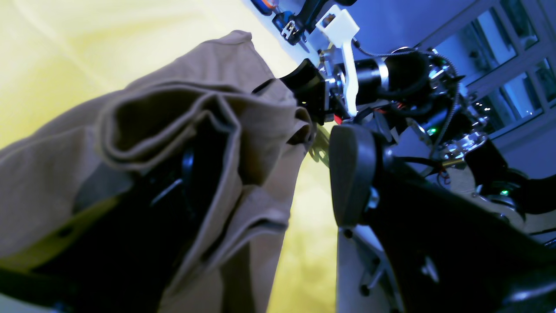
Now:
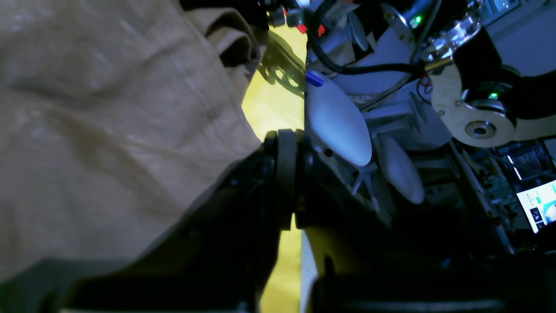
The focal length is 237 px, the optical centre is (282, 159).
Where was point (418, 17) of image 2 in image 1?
[433, 129]
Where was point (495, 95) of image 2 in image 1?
[505, 192]
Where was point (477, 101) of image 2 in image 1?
[491, 196]
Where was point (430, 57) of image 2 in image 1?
[446, 156]
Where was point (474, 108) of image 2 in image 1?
[489, 201]
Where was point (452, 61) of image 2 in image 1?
[464, 162]
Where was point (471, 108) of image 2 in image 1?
[486, 200]
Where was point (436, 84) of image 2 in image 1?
[453, 178]
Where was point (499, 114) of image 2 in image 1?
[510, 208]
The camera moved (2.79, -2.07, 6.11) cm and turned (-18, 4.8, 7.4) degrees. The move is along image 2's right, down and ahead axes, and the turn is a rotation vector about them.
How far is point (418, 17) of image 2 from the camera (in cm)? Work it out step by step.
Match in image 1: (433, 129)
Lens distortion: small
With the camera's turn undone = (433, 129) rotated by (18, -4.8, -7.4) degrees = (410, 31)
Parallax in y = 31 - 17 = 14 px
Pixels from centre = 31 - 159 = -128 px
Depth = (focal length · move down - pixels from centre · move ahead) / parallax = (237 · (-2.07) - (-128) · 6.11) / 14 = (-490.59 - (-782.08)) / 14 = 291.49 / 14 = 20.8 cm
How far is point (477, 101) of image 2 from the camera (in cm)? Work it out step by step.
Match in image 1: (491, 196)
Lens distortion: small
With the camera's turn undone = (491, 196) rotated by (18, -4.8, -7.4) degrees = (459, 96)
Parallax in x = 459 - 477 = -18 px
Pixels from centre = 459 - 282 = 177 px
Depth = (focal length · move right - pixels from centre · move ahead) / parallax = (237 · 2.79 - 177 · 6.11) / (-18) = (661.23 - 1081.47) / (-18) = -420.24 / (-18) = 23.3 cm
